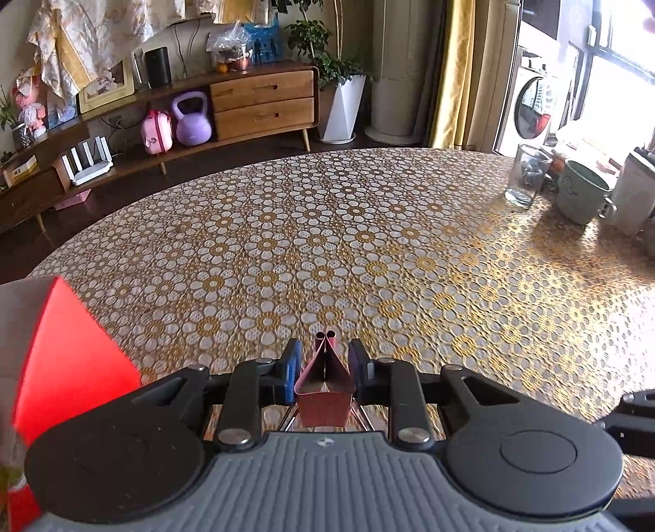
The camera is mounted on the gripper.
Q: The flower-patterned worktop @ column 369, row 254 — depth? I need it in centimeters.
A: 28.2 cm
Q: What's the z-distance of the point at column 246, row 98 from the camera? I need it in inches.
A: 47.2 in
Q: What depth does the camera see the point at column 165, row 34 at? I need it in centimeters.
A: 102.7 cm
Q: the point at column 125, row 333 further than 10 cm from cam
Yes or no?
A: Yes
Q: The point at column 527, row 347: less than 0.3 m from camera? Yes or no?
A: Yes
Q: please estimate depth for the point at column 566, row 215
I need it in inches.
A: 13.5 in
